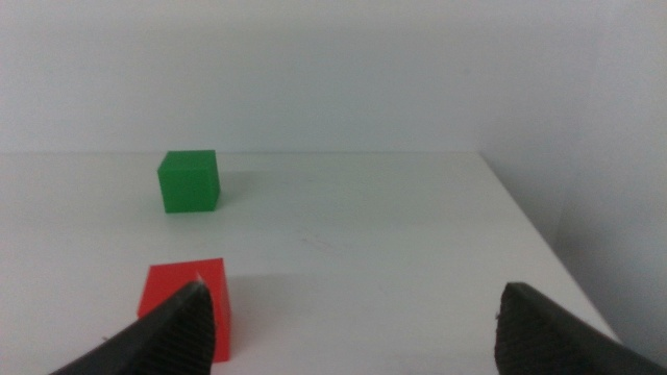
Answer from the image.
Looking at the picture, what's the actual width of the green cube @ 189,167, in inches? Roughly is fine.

2 inches

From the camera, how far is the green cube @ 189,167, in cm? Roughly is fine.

49 centimeters

